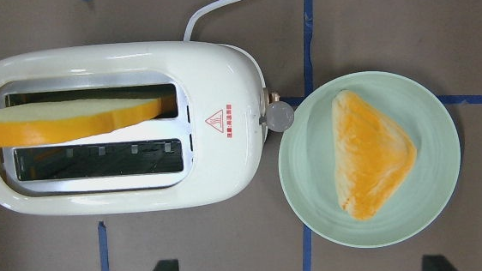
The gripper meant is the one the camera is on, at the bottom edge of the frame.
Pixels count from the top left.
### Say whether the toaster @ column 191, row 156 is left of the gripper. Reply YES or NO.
YES

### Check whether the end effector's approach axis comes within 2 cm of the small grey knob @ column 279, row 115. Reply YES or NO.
NO

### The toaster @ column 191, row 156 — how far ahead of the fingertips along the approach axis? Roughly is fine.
approximately 6 in

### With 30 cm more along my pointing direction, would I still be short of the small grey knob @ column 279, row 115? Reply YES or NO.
NO

